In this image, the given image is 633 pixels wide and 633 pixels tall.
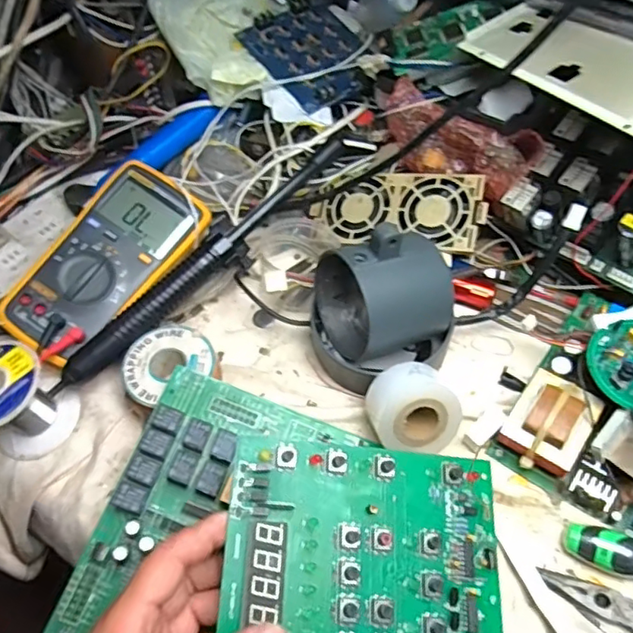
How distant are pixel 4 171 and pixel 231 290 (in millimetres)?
258

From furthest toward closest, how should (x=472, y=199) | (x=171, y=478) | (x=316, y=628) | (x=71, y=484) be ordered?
(x=472, y=199) → (x=71, y=484) → (x=171, y=478) → (x=316, y=628)

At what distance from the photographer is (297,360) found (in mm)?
463

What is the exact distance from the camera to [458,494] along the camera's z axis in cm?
34.9

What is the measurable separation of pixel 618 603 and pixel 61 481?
1.215 feet

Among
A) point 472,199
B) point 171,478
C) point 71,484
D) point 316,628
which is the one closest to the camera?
point 316,628

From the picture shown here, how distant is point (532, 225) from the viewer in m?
0.455

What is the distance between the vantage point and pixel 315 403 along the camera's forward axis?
0.440 meters

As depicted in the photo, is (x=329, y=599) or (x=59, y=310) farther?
(x=59, y=310)

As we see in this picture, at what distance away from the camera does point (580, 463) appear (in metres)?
0.383

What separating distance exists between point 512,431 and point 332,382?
135 millimetres

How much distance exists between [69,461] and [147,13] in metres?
0.436

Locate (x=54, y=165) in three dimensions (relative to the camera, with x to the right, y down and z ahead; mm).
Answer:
(-258, -149, 557)

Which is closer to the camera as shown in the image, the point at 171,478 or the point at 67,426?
the point at 171,478

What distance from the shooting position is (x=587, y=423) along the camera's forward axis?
0.390m

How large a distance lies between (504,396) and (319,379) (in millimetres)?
141

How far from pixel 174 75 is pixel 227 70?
0.116 m

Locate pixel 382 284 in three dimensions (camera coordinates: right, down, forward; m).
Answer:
(0.044, -0.022, 0.384)

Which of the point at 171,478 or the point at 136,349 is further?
the point at 136,349

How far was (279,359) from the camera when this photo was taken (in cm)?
46.4

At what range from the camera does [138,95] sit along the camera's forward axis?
60.1cm

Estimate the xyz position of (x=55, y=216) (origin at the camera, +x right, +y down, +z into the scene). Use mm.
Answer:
(-250, -96, 544)

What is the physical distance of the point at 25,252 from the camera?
1.711ft
